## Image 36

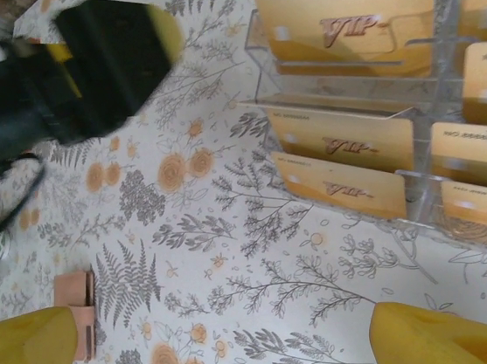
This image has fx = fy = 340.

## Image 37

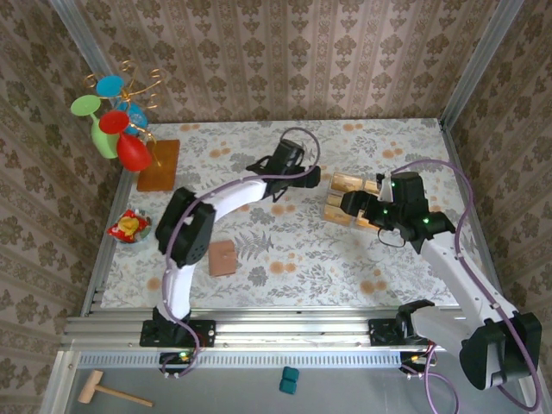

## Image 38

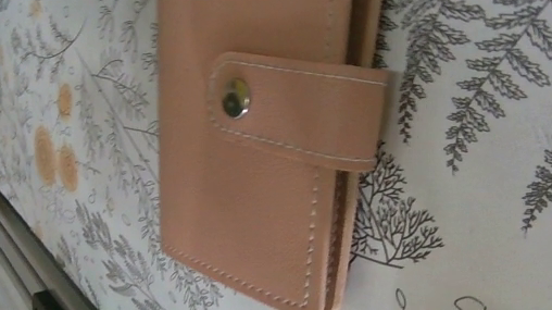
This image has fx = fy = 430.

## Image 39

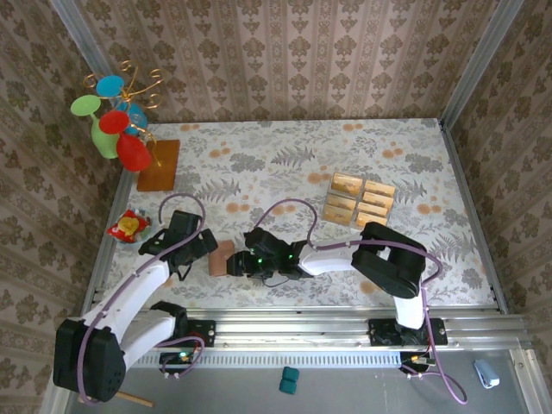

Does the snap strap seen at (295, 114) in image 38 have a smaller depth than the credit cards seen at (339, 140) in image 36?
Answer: yes
